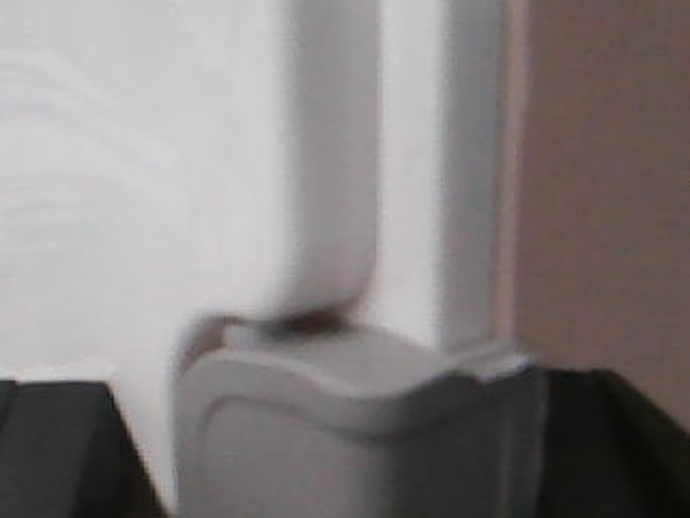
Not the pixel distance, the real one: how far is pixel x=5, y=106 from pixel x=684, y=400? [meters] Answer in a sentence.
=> The distance of pixel x=5, y=106 from pixel x=684, y=400 is about 0.081 m.
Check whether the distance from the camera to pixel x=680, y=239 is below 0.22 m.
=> yes
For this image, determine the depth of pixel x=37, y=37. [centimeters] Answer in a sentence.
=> Seen from the camera, pixel x=37, y=37 lies at a depth of 11.1 cm.
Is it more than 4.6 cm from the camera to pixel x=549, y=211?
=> yes
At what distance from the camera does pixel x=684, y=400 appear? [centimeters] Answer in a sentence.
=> The range from the camera to pixel x=684, y=400 is 11.6 cm.
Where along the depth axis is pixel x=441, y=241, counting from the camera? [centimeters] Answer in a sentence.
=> From the viewpoint of this photo, pixel x=441, y=241 is 8.6 cm away.
